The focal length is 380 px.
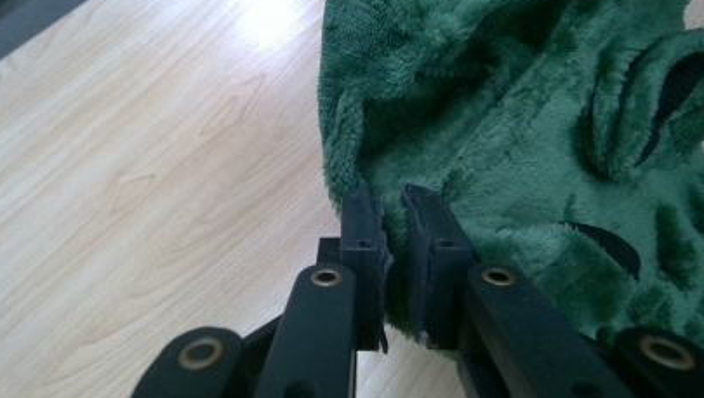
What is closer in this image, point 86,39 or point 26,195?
point 26,195

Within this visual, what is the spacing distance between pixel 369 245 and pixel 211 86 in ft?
0.75

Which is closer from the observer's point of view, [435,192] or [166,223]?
[435,192]

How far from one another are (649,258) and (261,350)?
5.23 inches

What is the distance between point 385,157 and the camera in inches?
4.24

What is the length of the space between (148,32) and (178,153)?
12.5cm

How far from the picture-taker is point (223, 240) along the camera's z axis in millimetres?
210

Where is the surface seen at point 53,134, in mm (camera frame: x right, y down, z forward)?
(-205, -44, 255)

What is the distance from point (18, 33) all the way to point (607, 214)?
62.33 inches

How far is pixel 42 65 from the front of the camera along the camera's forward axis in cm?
28.6

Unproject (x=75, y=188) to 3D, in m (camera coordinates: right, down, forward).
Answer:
(-0.174, -0.007, 0.234)

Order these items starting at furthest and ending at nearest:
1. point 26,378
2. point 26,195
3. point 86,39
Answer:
1. point 86,39
2. point 26,195
3. point 26,378

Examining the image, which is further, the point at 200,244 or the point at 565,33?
the point at 200,244

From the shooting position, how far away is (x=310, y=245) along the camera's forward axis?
20.4cm

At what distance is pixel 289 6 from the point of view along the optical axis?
0.953 ft

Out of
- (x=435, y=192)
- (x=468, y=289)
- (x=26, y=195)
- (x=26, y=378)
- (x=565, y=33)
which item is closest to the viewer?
(x=468, y=289)

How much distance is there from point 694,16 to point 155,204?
1.202ft

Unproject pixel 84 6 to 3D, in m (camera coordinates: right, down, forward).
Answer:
(-0.226, -0.163, 0.313)

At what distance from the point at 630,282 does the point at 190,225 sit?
0.20 m

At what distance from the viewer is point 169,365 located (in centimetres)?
5.5

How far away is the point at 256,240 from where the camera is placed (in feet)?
0.68

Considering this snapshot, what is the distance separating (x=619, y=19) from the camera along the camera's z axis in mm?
117

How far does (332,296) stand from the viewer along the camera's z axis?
0.07 metres
